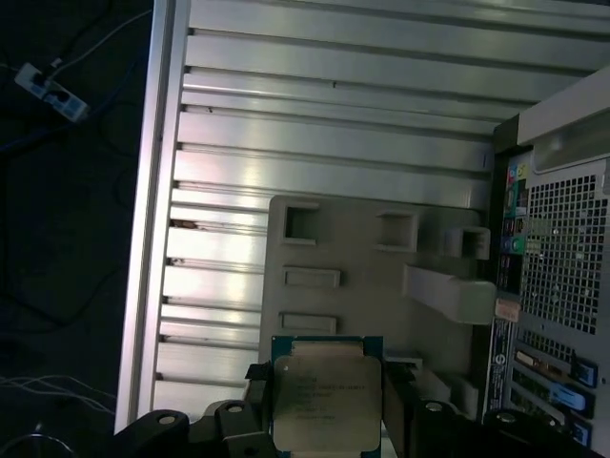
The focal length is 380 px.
1. The cpu at [326, 399] is how far from the camera in centimeters? A rough figure will do. Return JSON.
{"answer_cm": 14}
2. The slatted aluminium table at [334, 125] is how far from the camera in centimeters? A rough figure will do. Return JSON.
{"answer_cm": 39}
3. The grey fixture tray at [381, 272] is how far from the camera in centimeters? A rough figure will do. Return JSON.
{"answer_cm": 38}
4. Pixel [116, 310] is how far from the camera in centimeters? A rough figure will do. Return JSON.
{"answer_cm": 119}
5. Pixel [306, 392] is how far from the camera in centimeters? A rough figure will do. Return JSON.
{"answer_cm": 14}
6. Pixel [311, 129] is how far from the camera in centimeters? A rough figure will do. Return JSON.
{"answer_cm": 39}
7. Q: distance between the grey fixture tray at [381, 272] and the cpu at [326, 399] in centimeters? A rough figure will do. Return JSON.
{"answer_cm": 25}
